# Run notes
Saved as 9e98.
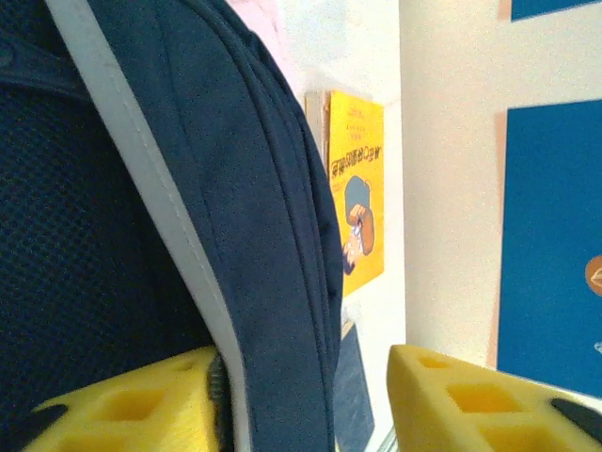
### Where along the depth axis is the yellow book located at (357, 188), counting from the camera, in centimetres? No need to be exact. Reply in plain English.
The depth is 41 cm.

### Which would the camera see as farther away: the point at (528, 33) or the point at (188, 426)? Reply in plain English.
The point at (528, 33) is farther.

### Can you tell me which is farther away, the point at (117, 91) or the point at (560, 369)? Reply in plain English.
The point at (560, 369) is more distant.

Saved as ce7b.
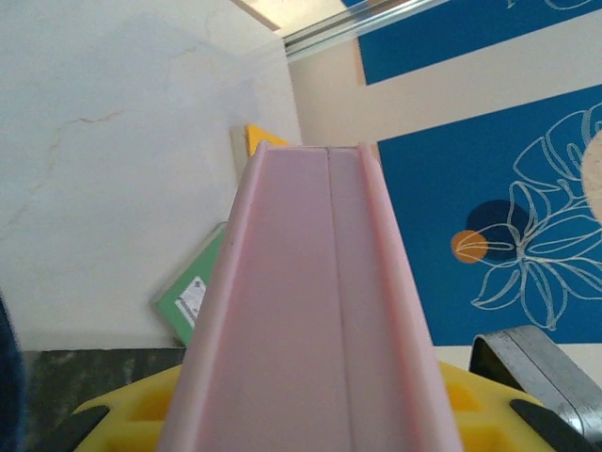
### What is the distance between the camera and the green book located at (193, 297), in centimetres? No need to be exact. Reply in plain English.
Approximately 38 cm.

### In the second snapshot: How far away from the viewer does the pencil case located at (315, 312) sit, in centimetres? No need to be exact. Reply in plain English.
Maybe 6 cm.

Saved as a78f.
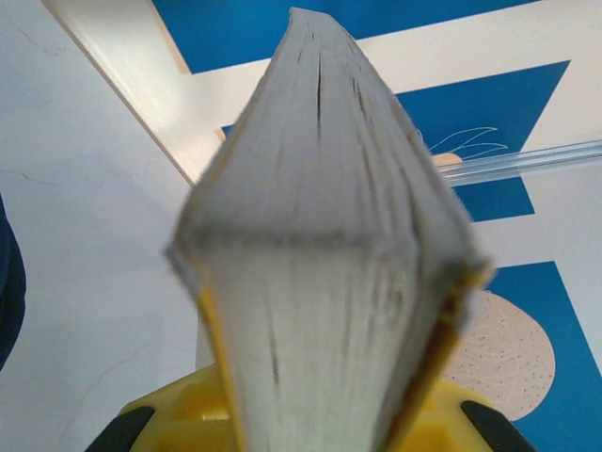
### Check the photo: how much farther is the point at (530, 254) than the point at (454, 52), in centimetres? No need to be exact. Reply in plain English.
I'd say 19 cm.

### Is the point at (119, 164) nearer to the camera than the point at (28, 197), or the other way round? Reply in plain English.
The closer one is the point at (28, 197).

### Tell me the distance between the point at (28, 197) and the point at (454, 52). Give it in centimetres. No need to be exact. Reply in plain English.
Roughly 62 cm in a straight line.

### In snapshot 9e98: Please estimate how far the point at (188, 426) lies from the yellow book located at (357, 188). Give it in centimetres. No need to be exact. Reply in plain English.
The distance is about 36 cm.

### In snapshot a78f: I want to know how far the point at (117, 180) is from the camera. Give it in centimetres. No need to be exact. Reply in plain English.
It's about 56 cm away.

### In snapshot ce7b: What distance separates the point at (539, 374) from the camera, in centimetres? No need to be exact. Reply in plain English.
Its depth is about 12 cm.

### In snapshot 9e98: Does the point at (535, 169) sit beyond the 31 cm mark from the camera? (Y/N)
Y

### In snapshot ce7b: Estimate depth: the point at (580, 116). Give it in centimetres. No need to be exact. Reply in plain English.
Around 59 cm.

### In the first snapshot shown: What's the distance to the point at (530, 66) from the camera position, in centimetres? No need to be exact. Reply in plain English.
I'd estimate 49 cm.

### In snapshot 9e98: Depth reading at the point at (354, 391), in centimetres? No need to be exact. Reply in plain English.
Close to 46 cm.

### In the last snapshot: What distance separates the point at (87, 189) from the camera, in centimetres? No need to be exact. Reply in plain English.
It's roughly 49 cm from the lens.

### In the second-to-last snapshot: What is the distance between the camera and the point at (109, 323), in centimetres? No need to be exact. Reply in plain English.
Roughly 31 cm.

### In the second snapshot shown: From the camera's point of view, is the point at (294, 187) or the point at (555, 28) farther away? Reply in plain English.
Looks like the point at (555, 28).

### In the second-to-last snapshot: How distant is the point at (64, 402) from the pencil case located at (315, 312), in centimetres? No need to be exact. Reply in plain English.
My estimate is 28 cm.

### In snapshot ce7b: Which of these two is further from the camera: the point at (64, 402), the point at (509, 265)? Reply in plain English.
It would be the point at (509, 265).

